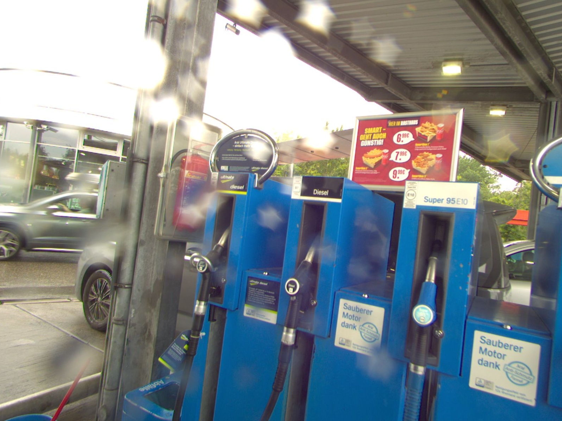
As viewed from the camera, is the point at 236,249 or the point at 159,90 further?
the point at 236,249

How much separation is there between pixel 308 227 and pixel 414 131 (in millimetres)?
698

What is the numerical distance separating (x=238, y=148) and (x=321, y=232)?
0.79 metres

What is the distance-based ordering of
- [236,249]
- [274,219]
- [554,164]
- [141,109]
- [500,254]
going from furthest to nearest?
[554,164]
[236,249]
[141,109]
[274,219]
[500,254]

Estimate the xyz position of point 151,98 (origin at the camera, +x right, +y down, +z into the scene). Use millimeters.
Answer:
(-750, -628, 2064)

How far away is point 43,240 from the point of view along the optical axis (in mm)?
7280

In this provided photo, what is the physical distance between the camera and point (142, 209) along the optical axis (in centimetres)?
204

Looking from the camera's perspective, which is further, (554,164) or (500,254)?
(554,164)

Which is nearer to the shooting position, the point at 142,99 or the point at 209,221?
the point at 209,221

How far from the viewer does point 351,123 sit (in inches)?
51.5

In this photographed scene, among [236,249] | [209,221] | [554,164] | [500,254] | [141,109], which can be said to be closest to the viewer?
[500,254]

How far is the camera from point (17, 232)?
7.03 meters

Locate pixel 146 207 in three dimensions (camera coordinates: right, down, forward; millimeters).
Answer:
(-768, -14, 2027)

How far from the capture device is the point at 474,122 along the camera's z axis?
1.24 meters

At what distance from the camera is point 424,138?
137 centimetres

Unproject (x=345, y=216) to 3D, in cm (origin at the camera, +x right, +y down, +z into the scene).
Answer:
(22, 2, 117)

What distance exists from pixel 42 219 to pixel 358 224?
311 inches

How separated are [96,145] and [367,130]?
17.9 m

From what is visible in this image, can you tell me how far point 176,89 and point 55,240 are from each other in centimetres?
681

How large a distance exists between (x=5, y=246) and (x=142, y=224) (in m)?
6.87

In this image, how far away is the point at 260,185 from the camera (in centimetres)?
140

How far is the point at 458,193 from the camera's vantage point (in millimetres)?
1214

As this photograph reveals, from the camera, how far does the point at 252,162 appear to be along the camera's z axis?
58.5 inches
